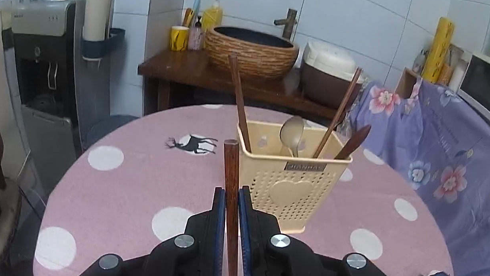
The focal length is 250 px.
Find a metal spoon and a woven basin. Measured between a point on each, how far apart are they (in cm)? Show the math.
Metal spoon: at (292, 129), depth ≈ 28.6 cm
Woven basin: at (265, 55), depth ≈ 82.1 cm
Offset across the image ≈ 26.7 cm
Depth offset = 82.1 − 28.6 = 53.5 cm
Straight-line distance = √(offset across the image² + depth offset²) = √(26.7² + 53.5²) = 59.8 cm
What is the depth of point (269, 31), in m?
1.17
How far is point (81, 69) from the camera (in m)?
0.72
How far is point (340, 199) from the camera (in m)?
0.44
